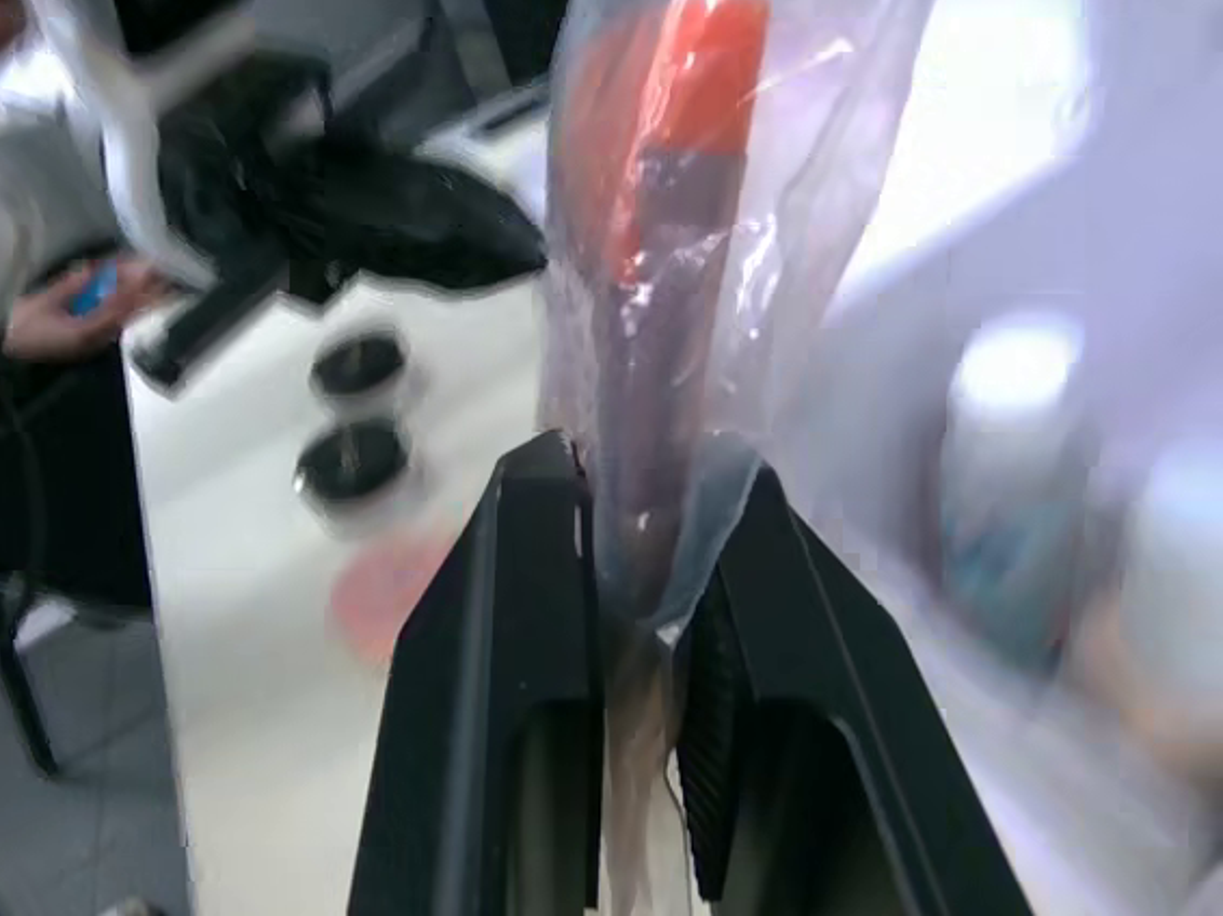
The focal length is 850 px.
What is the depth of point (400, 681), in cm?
6.1
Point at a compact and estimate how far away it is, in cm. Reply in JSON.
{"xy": [355, 461], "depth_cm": 39.7}
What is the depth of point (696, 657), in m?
0.07
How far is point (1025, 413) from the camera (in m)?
0.18
